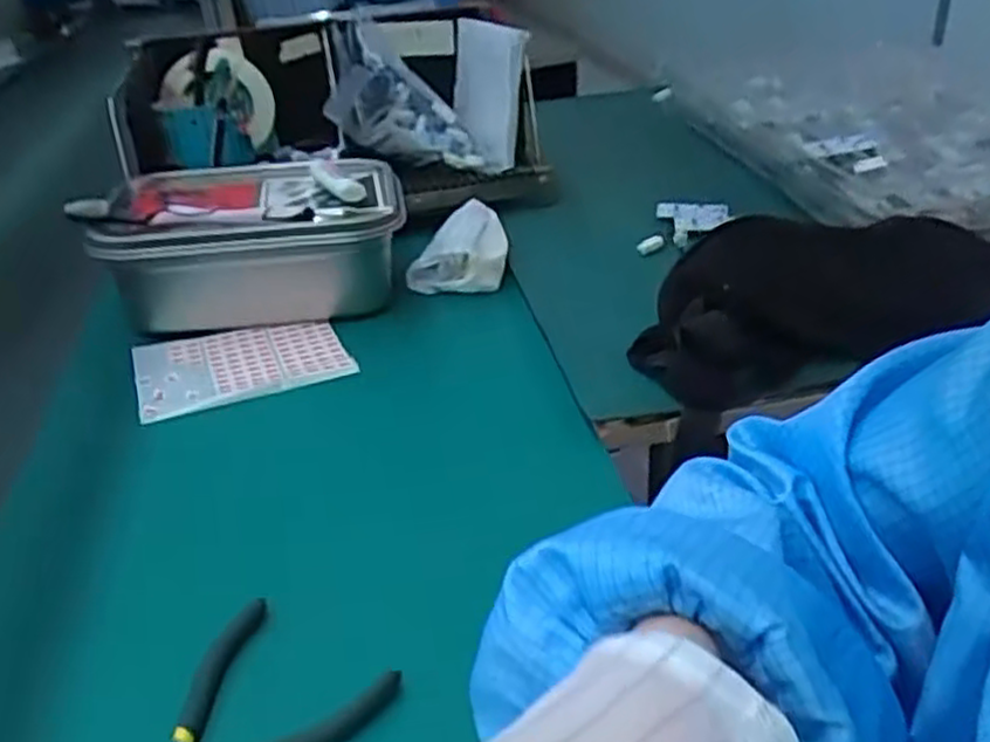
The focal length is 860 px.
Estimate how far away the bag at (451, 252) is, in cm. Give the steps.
Endpoints: (407, 269), (505, 269)
True size ≈ 8.5 cm
Apparent size = 505 - 407 = 98 px
Distance from the camera = focal length × true size / apparent size = 860 × 8.5 / 98 = 74.6 cm
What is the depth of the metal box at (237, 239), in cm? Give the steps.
Endpoints: (84, 246), (406, 218)
True size ≈ 26.9 cm
Apparent size = √((406 - 84)² + (246 - 218)²) = 323 px
Distance from the camera = focal length × true size / apparent size = 860 × 26.9 / 323 = 71.6 cm
